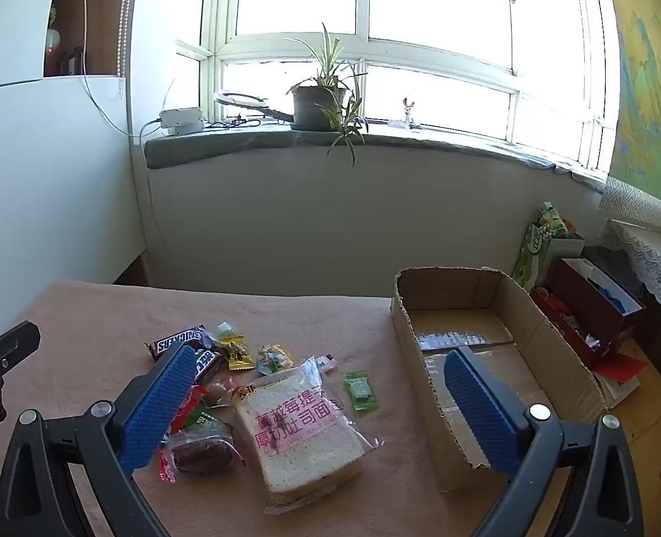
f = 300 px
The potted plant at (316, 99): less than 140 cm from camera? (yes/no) Yes.
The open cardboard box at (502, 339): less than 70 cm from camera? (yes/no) Yes.
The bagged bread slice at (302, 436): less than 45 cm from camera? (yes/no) Yes.
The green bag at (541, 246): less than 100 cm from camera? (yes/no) Yes.
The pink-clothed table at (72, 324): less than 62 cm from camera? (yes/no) Yes.
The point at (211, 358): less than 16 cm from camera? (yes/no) No.
